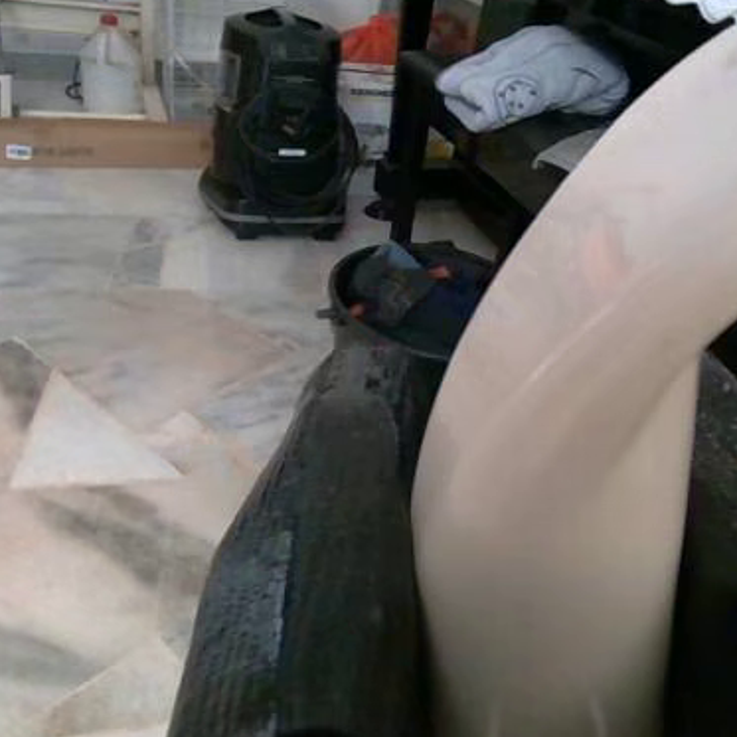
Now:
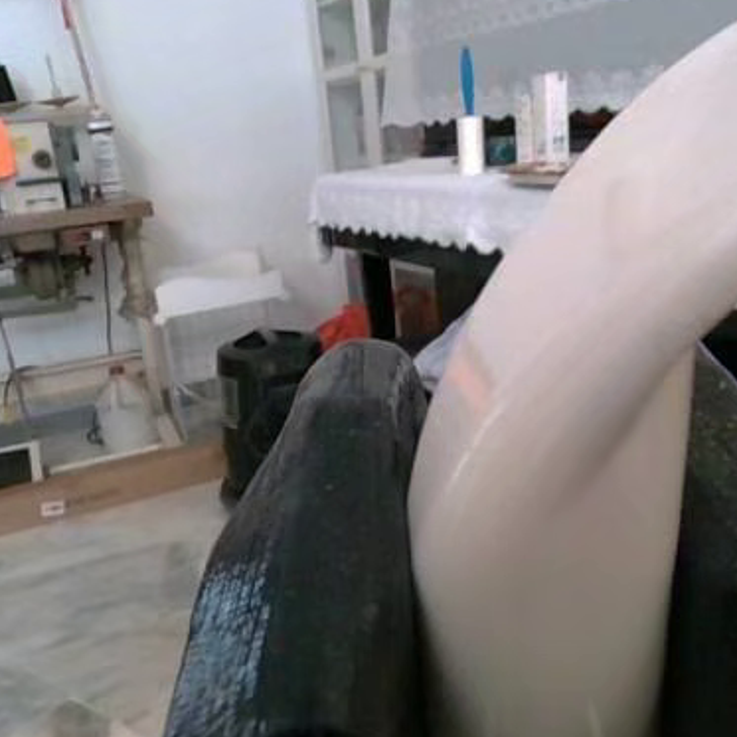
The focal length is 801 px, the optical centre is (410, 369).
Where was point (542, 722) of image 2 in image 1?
moved
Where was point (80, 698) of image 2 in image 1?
[23, 340]
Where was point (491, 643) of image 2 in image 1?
moved
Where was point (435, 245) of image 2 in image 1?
out of view
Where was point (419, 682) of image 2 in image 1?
on the gripper
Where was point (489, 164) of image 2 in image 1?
out of view
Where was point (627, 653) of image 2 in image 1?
on the gripper
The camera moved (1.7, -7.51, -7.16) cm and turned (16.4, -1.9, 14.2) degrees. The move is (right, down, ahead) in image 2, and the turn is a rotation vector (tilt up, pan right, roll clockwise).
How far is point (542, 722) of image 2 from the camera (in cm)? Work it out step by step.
In image 1: it moved, so can't triangulate
Depth ≈ 6.3 cm
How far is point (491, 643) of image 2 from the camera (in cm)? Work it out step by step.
In image 1: it moved, so can't triangulate
Depth ≈ 6.2 cm
